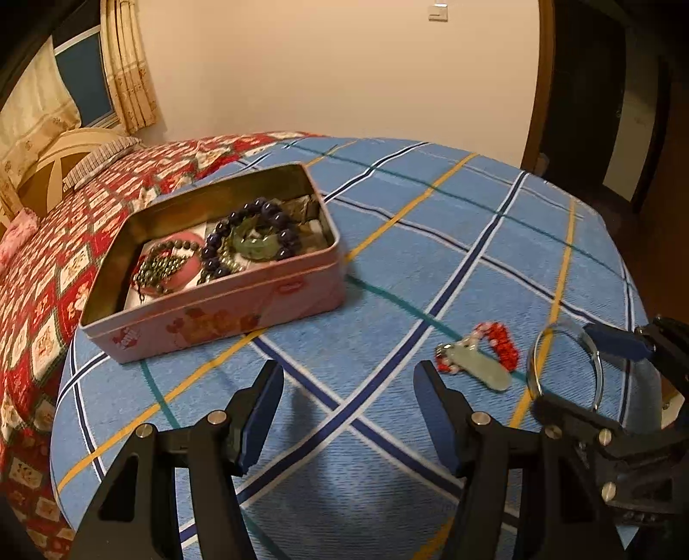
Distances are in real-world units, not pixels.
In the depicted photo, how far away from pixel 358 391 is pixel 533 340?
0.117m

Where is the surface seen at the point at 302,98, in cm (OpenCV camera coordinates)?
(-25.3, -114.0, 120.0)

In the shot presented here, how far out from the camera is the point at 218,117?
5.238ft

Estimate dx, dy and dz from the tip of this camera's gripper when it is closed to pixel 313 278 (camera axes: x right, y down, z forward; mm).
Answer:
(-18, -45, 15)

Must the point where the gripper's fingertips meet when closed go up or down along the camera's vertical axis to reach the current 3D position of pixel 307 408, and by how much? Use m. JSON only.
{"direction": "down", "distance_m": 0.023}

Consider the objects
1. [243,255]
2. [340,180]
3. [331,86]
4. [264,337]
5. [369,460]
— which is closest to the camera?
[369,460]

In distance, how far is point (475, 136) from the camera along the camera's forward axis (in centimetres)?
92.4

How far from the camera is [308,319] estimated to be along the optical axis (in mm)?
166

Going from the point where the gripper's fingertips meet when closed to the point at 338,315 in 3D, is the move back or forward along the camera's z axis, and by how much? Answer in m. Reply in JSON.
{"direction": "forward", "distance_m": 0.036}

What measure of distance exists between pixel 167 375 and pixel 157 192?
0.360 meters

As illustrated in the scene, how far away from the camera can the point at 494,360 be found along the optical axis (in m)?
0.135

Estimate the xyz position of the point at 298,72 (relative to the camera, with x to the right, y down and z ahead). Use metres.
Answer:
(-0.274, -1.260, 1.073)

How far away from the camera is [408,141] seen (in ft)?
1.147

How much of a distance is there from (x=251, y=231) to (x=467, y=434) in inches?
8.02

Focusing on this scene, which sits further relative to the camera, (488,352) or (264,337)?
(264,337)

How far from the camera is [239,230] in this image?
204 mm

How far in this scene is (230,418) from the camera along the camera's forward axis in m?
0.074

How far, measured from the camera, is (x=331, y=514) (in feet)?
0.294

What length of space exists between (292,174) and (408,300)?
0.167 m

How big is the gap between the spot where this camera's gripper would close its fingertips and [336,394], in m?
0.017

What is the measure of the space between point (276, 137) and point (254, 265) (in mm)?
436

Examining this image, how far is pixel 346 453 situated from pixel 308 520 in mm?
39

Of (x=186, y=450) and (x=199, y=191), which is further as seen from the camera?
(x=199, y=191)

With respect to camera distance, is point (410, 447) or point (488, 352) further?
point (488, 352)

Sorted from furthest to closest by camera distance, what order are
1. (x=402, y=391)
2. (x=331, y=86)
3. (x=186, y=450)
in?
(x=331, y=86), (x=402, y=391), (x=186, y=450)

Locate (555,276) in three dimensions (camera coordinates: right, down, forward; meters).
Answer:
(0.172, -0.017, 0.168)

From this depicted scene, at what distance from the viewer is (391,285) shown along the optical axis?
0.178 meters
